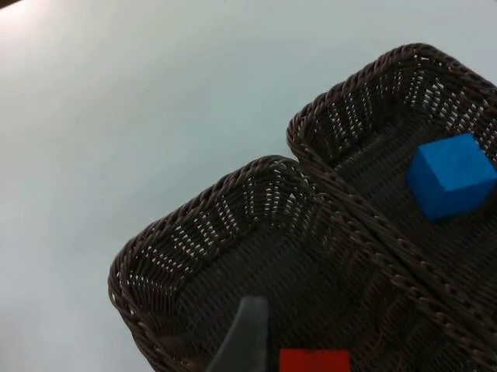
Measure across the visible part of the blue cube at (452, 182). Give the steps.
True size ≈ 6.9 cm
Edges: (441, 139), (461, 212)
Size in the image = √((461 - 441)² + (212 - 139)²) = 76 px
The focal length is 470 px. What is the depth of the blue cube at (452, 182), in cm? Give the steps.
Distance from the camera = focal length × true size / size in the image = 470 × 6.9 / 76 = 42.7 cm
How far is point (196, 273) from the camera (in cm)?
42.1
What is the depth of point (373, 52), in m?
0.567
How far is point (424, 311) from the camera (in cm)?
34.7
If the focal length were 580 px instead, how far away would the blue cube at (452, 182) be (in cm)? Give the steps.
Distance from the camera = focal length × true size / size in the image = 580 × 6.9 / 76 = 52.7 cm
